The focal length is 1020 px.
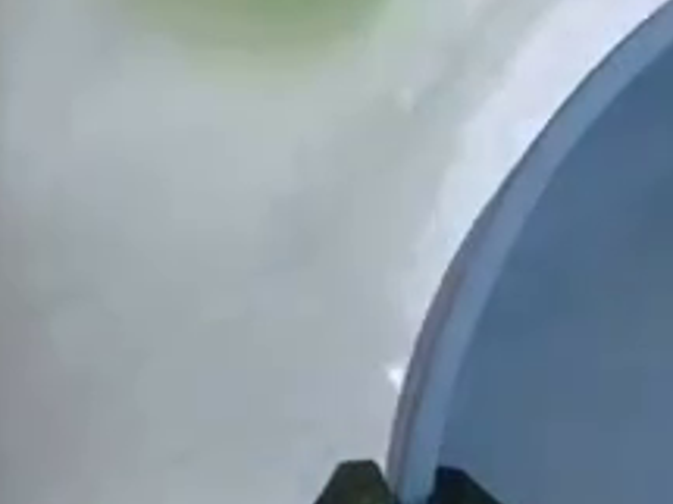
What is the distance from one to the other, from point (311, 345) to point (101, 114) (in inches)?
3.86

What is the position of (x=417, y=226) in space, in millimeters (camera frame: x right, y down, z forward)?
(27, -8, 341)

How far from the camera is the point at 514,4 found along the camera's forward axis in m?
0.368

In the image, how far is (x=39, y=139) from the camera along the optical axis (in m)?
0.312

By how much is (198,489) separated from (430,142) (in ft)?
0.456

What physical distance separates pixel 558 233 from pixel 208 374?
0.647 feet

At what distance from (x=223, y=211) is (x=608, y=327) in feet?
0.663

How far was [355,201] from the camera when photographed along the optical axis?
0.336 meters

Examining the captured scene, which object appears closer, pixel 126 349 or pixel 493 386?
pixel 493 386

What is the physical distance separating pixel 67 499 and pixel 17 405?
3.2 cm

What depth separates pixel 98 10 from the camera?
325 mm

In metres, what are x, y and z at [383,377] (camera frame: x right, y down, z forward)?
(0.015, 0.041, 0.327)

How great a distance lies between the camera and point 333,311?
32.6cm

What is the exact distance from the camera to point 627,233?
13.5 cm

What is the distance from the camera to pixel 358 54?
347mm

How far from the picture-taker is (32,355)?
298 millimetres

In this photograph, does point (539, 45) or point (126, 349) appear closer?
point (126, 349)

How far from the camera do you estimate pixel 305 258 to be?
32.8 cm

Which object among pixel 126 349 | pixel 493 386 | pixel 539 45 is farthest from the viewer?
pixel 539 45

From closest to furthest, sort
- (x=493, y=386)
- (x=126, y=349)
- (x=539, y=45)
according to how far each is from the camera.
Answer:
(x=493, y=386) → (x=126, y=349) → (x=539, y=45)

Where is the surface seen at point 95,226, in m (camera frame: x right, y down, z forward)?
(-0.075, -0.007, 0.311)
